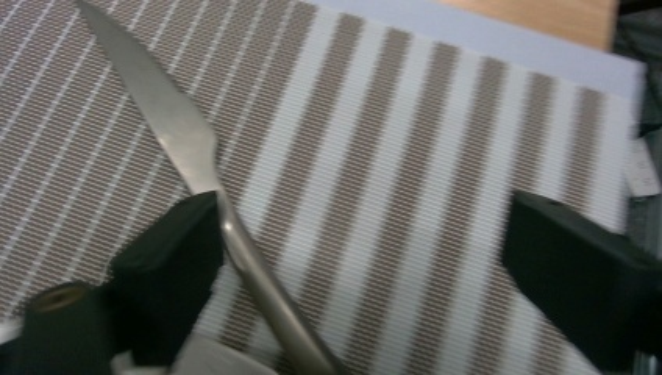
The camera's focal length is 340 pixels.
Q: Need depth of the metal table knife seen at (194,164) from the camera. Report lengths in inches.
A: 5.4 inches
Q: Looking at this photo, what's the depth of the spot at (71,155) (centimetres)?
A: 13.6 centimetres
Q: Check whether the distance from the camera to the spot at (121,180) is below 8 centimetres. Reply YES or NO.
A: NO
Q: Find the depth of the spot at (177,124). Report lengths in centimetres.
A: 14.1 centimetres
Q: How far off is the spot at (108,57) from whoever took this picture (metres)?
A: 0.147 metres
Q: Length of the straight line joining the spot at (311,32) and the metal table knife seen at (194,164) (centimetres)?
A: 8.0 centimetres
